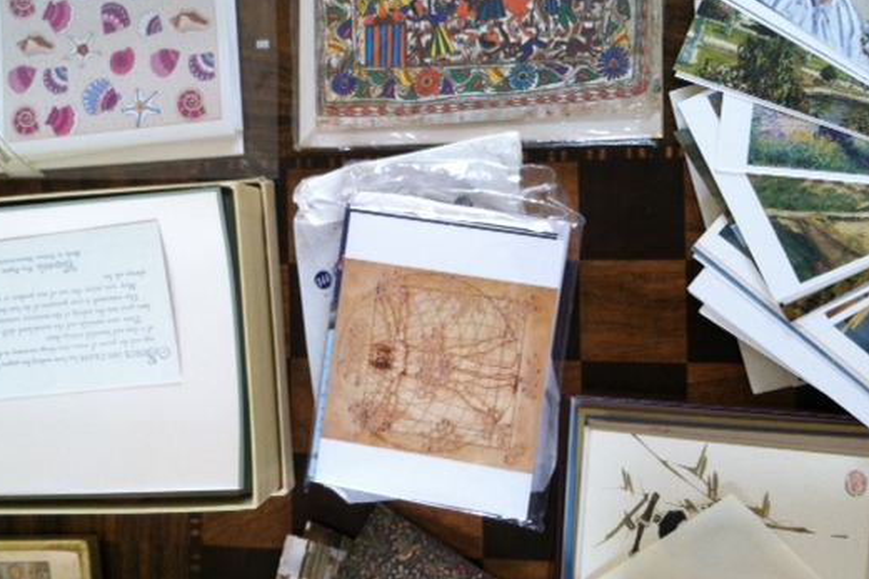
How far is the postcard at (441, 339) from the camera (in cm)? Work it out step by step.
Edges: (473, 208), (427, 506)
True size ~ 15.1 cm
Size in the image = sqrt((473 - 427)**2 + (506 - 208)**2) = 302 px
Focal length ~ 1080 px
Distance from the camera = focal length * true size / size in the image = 1080 * 15.1 / 302 = 54.0 cm
